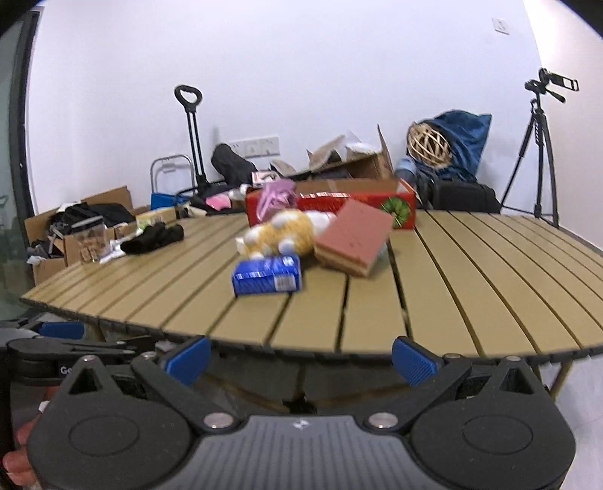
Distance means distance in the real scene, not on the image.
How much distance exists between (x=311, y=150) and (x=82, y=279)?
1083mm

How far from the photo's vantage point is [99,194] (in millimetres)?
1435

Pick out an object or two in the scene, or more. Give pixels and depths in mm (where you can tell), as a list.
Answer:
- yellow plush toy (282, 233): 342 mm
- blue box (267, 275): 303 mm
- red box (339, 205)
- pink block (352, 237): 339 mm

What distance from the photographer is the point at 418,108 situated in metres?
1.025

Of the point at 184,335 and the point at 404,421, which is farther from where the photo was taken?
the point at 184,335

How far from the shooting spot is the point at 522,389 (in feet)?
0.212

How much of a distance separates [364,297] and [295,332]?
8.8 cm

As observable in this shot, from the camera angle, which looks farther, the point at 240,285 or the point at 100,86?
the point at 100,86

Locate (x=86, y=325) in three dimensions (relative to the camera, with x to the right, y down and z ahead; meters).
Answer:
(-0.291, 0.071, 0.290)

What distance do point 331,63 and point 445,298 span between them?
48.41 inches

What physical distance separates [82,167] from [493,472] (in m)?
2.292

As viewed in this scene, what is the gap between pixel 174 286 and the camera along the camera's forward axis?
0.353 m

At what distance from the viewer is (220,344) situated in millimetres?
236

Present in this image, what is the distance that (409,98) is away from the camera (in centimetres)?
101.5

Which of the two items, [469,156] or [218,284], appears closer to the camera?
[218,284]

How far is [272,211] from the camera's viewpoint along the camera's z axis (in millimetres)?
383

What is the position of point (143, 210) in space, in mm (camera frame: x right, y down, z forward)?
(-892, -342, 1362)

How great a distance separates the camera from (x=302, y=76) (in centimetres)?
106.7
